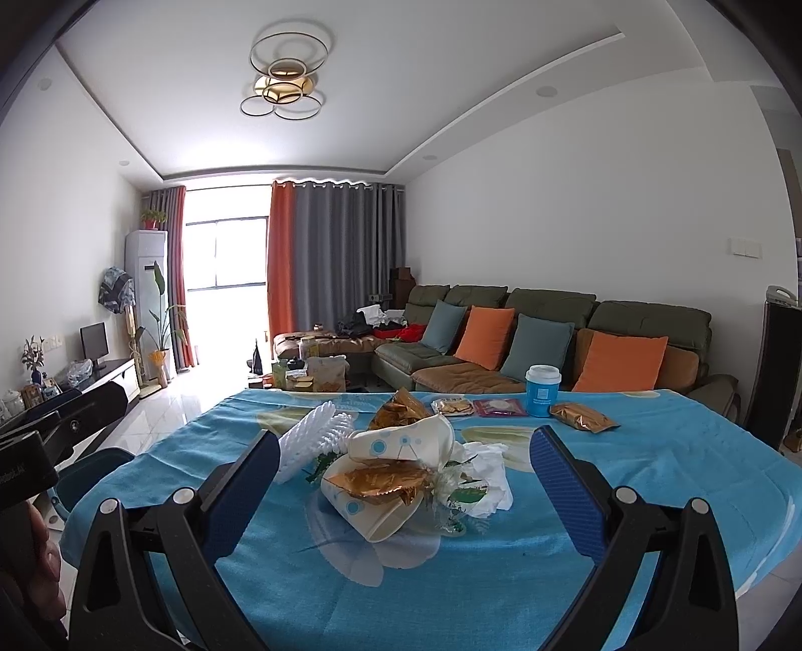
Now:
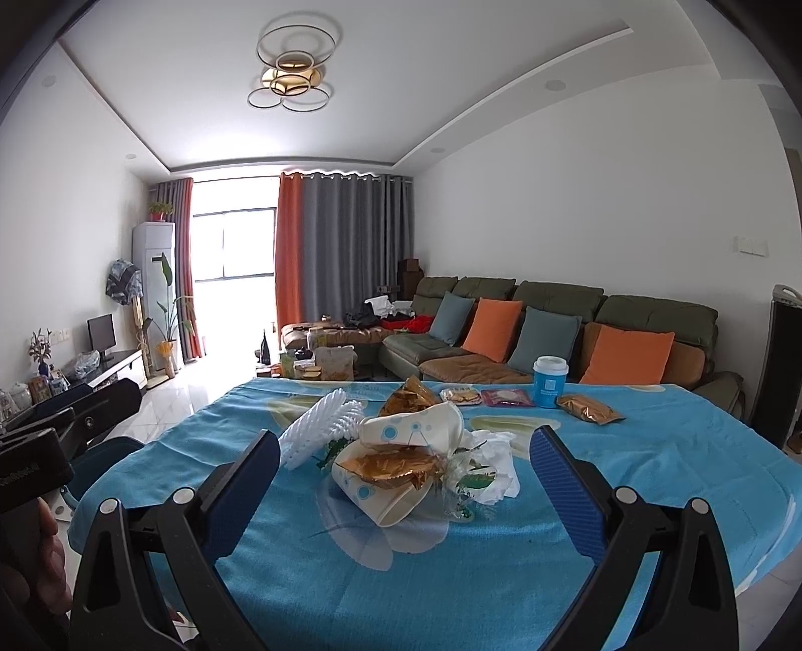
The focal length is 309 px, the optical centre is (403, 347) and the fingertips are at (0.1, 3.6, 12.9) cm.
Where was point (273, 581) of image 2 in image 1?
[261, 596]
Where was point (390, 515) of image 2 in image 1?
[380, 530]
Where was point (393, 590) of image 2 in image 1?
[383, 606]
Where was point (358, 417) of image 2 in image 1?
[347, 430]
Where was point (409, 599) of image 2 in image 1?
[399, 614]
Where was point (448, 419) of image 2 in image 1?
[438, 432]
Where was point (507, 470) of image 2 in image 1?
[499, 483]
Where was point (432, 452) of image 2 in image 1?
[423, 466]
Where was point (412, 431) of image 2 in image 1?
[402, 445]
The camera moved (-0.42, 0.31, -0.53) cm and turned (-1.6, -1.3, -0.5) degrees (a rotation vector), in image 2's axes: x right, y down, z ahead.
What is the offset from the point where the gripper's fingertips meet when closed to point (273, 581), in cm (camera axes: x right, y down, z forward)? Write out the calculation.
In image 1: (261, 596)
Lens distortion: too large to triangulate
Depth by eye ≈ 15.5 cm
Right of the camera ≈ -9.1 cm
Down from the camera ≈ 16.4 cm
From the fingertips = (right, down, depth) - fingertips = (-9.1, 16.4, 15.5) - (0.1, 3.6, 12.9) = (-9.2, 12.8, 2.6) cm
Between the fingers? no
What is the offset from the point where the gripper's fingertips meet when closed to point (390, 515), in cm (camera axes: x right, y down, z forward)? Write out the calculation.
In image 1: (380, 530)
Lens distortion: too large to triangulate
Depth by eye ≈ 21.7 cm
Right of the camera ≈ -1.0 cm
Down from the camera ≈ 13.2 cm
From the fingertips = (right, down, depth) - fingertips = (-1.0, 13.2, 21.7) - (0.1, 3.6, 12.9) = (-1.1, 9.6, 8.8) cm
Between the fingers? no
